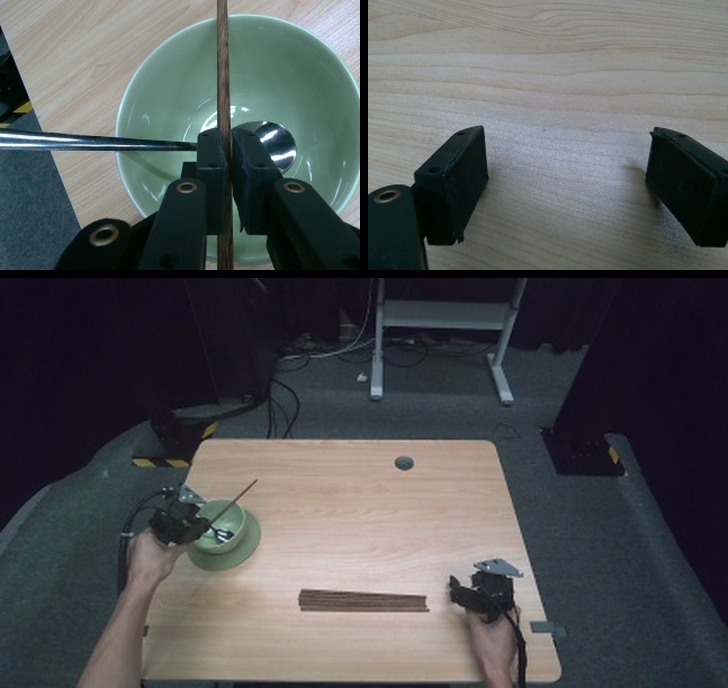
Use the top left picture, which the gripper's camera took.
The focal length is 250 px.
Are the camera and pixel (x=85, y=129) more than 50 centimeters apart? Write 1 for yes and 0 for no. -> 0
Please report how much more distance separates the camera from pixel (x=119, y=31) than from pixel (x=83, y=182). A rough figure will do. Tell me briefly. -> by 4 centimeters
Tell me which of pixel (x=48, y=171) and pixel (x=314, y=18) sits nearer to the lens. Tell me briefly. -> The nearer one is pixel (x=314, y=18).
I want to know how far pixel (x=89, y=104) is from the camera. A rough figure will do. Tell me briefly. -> I'd estimate 27 centimeters.
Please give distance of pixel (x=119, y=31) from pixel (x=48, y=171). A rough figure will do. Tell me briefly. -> They're about 104 centimeters apart.
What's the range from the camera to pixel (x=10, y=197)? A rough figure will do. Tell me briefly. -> Depth: 116 centimeters.
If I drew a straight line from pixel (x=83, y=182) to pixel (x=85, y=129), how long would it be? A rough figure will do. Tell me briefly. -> I get 5 centimeters.
